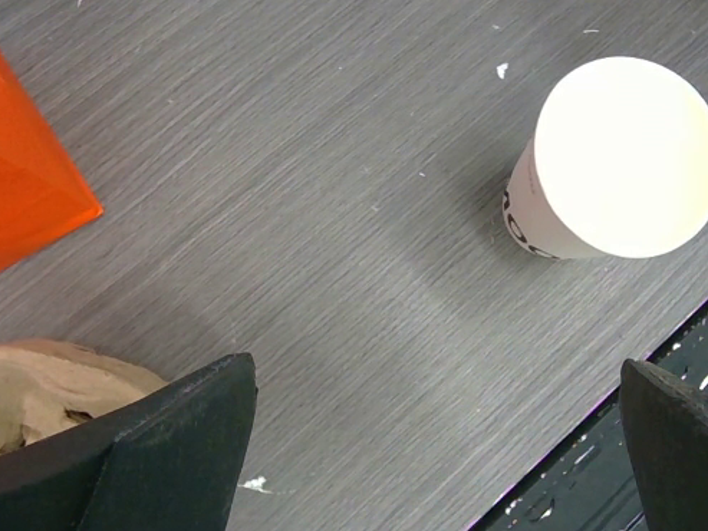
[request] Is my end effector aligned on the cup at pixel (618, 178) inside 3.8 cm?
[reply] No
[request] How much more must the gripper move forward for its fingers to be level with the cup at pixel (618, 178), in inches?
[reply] That'd be 5 in.
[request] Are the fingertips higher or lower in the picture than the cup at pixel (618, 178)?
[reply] The fingertips are lower in the picture.
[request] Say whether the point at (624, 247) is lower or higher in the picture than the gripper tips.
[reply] The point at (624, 247) is higher in the picture.
